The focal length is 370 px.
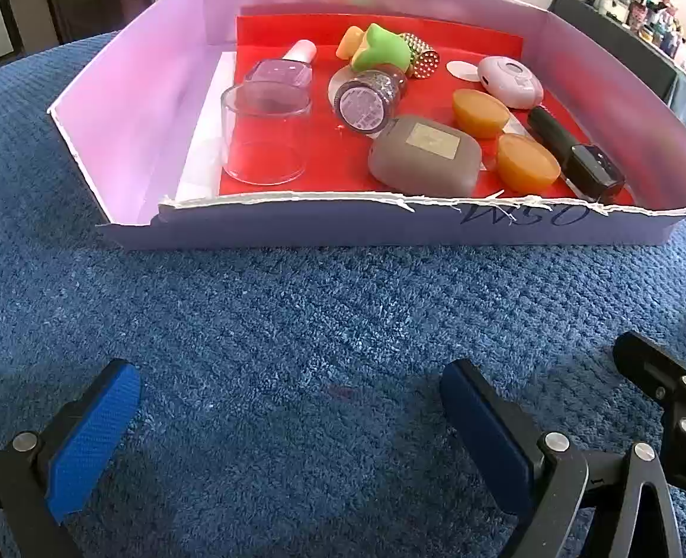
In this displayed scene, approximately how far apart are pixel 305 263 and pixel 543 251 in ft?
0.36

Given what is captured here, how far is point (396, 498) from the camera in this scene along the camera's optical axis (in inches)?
3.70

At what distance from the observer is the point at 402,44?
8.02 inches

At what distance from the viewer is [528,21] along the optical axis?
24.2 cm

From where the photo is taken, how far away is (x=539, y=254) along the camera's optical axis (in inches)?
6.00

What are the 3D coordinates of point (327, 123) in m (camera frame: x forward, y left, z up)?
(0.188, 0.006, 0.085)

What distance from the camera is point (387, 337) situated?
12.3 centimetres

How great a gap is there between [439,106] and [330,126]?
0.263ft

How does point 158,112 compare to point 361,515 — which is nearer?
point 361,515

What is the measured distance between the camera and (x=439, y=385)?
11.5 cm

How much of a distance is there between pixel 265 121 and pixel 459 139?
9.0cm

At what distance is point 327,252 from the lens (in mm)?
139

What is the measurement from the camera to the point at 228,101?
129 mm

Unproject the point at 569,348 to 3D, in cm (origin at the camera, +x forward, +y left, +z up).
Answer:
(12.7, -9.3, -2.9)

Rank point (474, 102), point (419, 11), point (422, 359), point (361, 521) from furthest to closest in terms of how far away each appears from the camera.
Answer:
point (419, 11) > point (474, 102) > point (422, 359) > point (361, 521)

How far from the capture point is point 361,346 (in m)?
0.12

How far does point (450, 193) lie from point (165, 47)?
168 mm

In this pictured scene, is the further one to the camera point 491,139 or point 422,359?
point 491,139

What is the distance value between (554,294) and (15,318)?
22.8 cm

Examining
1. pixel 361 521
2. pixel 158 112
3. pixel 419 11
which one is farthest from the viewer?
pixel 419 11

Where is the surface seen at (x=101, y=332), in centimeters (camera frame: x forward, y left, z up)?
(10.9, 8.5, -2.0)

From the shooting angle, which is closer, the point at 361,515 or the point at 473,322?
the point at 361,515

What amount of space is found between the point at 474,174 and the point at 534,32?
0.24m
